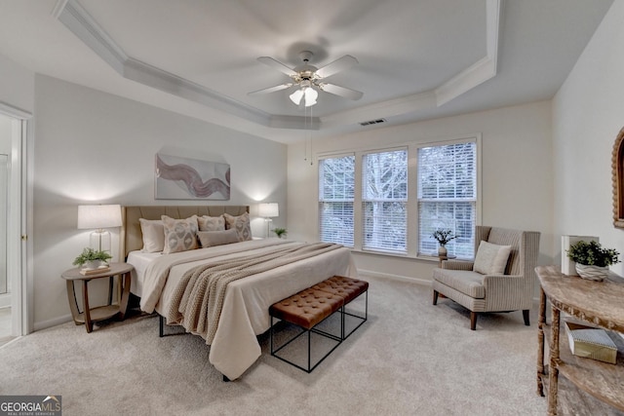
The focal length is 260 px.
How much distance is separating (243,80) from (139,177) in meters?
1.94

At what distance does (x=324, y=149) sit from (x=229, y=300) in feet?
13.3

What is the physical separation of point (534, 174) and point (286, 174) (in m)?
4.43

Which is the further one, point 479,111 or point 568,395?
point 479,111

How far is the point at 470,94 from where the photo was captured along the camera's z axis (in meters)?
3.29

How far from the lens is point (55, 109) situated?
285 centimetres

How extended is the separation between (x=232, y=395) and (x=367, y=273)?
350 cm

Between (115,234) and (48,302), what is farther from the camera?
(115,234)

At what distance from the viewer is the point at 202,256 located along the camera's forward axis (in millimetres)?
2877

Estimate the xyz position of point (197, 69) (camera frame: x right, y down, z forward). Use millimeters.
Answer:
(-1349, -1630, 3057)

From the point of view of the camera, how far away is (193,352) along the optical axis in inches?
93.1

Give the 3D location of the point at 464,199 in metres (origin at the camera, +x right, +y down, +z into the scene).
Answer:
(2.36, -0.14, 4.02)

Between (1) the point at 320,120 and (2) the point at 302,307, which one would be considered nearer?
(2) the point at 302,307

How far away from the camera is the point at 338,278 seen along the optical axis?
10.3 feet

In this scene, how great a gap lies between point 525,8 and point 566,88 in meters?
1.57

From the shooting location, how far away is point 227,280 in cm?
212

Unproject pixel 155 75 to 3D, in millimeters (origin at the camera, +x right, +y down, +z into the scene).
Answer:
(-1876, -1590, 3113)

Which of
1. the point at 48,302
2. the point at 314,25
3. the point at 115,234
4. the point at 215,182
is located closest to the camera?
the point at 314,25

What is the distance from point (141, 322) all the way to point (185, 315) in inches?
46.0

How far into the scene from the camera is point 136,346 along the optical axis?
2453mm

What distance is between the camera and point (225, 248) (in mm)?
3395

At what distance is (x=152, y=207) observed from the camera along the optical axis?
3.63 metres

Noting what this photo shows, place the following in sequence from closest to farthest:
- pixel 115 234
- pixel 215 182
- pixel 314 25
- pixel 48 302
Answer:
pixel 314 25 < pixel 48 302 < pixel 115 234 < pixel 215 182
